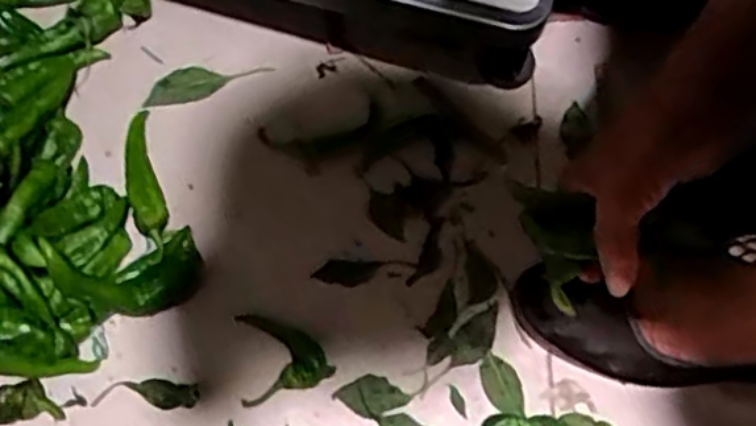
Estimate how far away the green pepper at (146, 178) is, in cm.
56.9
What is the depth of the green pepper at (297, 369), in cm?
52.7
